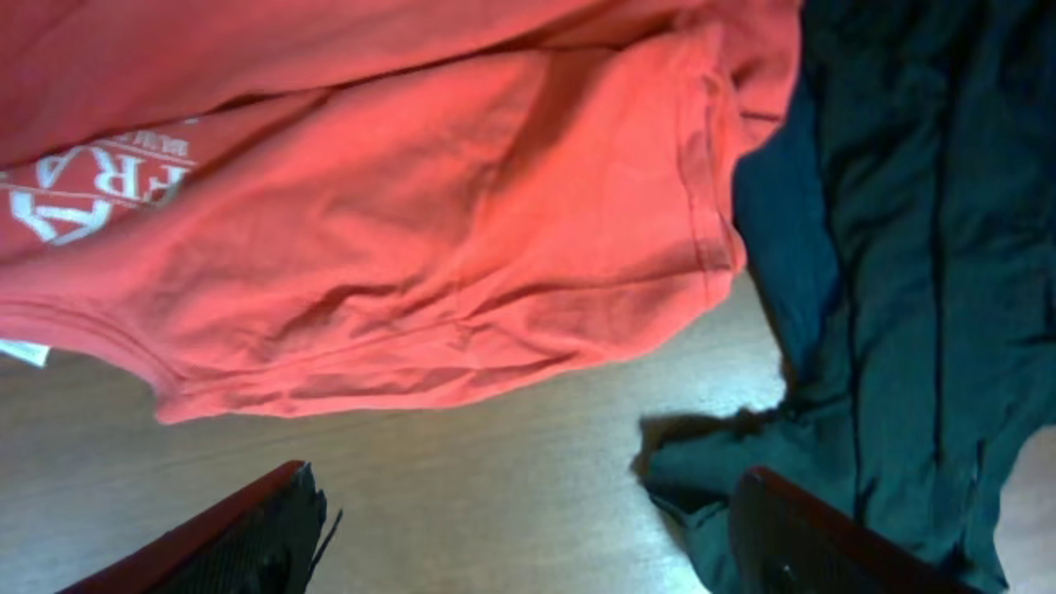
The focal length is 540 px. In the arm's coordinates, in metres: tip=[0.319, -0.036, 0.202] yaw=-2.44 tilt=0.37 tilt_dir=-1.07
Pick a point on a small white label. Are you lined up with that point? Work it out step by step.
Small white label: pixel (27, 352)
Spot straight below the gripper: (496, 333)
Offset right in the picture ≈ -0.254 m
Offset up in the picture ≈ -0.011 m
Picture right, in the arm's axes = (cos(yaw), sin(yaw)) = (cos(-2.44), sin(-2.44)) = (-0.764, -0.645)
Picture up, in the arm's axes = (-sin(yaw), cos(yaw)) = (0.645, -0.764)
Move = offset right · picture right + offset up · picture up = -0.254 · (-0.764, -0.645) + (-0.011) · (0.645, -0.764) = (0.187, 0.172) m
Goal = tip + move = (0.319, -0.036) + (0.187, 0.172) = (0.506, 0.136) m
Distance to move = √(0.187² + 0.172²) = 0.254 m
Lined up (within 0.02 m)? 0.254 ≥ 0.02, so no
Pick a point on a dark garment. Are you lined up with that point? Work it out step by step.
Dark garment: pixel (779, 197)
Spot straight below the gripper: (496, 333)
Offset right in the picture ≈ 0.155 m
Offset up in the picture ≈ 0.076 m
Picture right, in the arm's axes = (cos(yaw), sin(yaw)) = (cos(-2.44), sin(-2.44)) = (-0.764, -0.645)
Picture up, in the arm's axes = (-sin(yaw), cos(yaw)) = (0.645, -0.764)
Move = offset right · picture right + offset up · picture up = 0.155 · (-0.764, -0.645) + 0.076 · (0.645, -0.764) = (-0.069, -0.158) m
Goal = tip + move = (0.319, -0.036) + (-0.069, -0.158) = (0.250, -0.194) m
Distance to move = √((-0.069)² + (-0.158)²) = 0.172 m
Lined up (within 0.02 m)? 0.172 ≥ 0.02, so no
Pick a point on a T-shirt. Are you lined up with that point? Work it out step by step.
T-shirt: pixel (386, 195)
Spot straight below the gripper: (496, 333)
Offset right in the picture ≈ -0.060 m
Offset up in the picture ≈ 0.076 m
Picture right, in the arm's axes = (cos(yaw), sin(yaw)) = (cos(-2.44), sin(-2.44)) = (-0.764, -0.645)
Picture up, in the arm's axes = (-sin(yaw), cos(yaw)) = (0.645, -0.764)
Move = offset right · picture right + offset up · picture up = -0.060 · (-0.764, -0.645) + 0.076 · (0.645, -0.764) = (0.095, -0.019) m
Goal = tip + move = (0.319, -0.036) + (0.095, -0.019) = (0.414, -0.055) m
Distance to move = √(0.095² + (-0.019)²) = 0.097 m
Lined up (within 0.02 m)? 0.097 ≥ 0.02, so no
